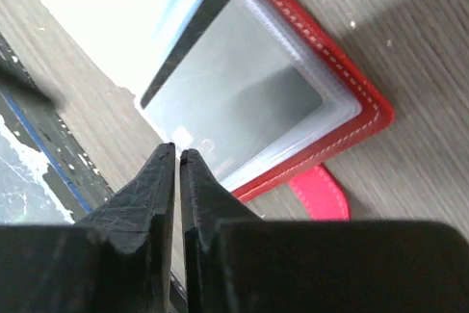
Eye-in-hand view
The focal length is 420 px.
How far should I advance the hand so its fingertips are level with the grey credit card at (227, 97)? Round it.
=> around 2 cm
Tell me if the grey credit card at (227, 97) is further right than the fingers. True or false?
=> true
